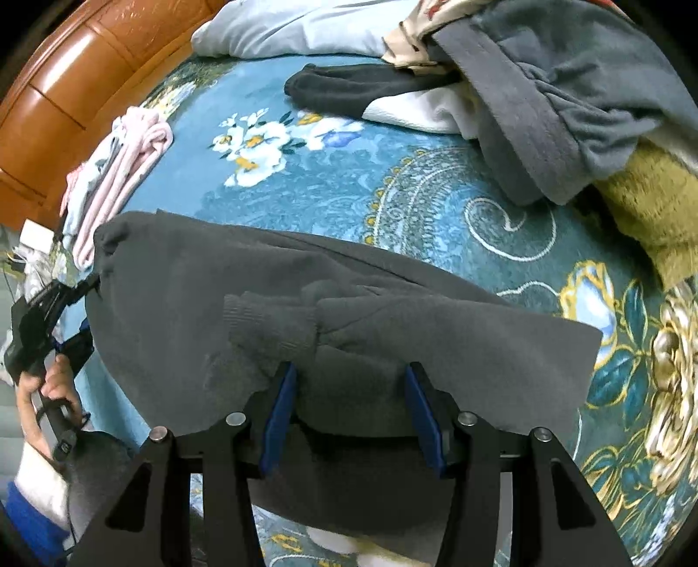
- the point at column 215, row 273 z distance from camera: 17.6cm.
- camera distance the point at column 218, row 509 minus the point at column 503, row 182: -12.4cm.
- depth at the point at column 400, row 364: 12.3cm.
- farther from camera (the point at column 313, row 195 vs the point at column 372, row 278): The point at column 313, row 195.
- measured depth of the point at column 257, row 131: 27.8cm.
